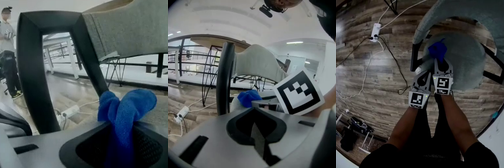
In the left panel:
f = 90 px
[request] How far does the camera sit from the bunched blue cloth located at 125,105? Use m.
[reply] 0.094 meters
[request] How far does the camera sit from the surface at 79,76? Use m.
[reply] 1.652 meters
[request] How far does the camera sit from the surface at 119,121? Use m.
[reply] 0.088 meters
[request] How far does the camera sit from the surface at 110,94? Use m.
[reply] 0.135 meters
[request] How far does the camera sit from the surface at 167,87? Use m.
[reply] 0.598 meters
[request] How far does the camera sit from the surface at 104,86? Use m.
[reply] 0.218 meters
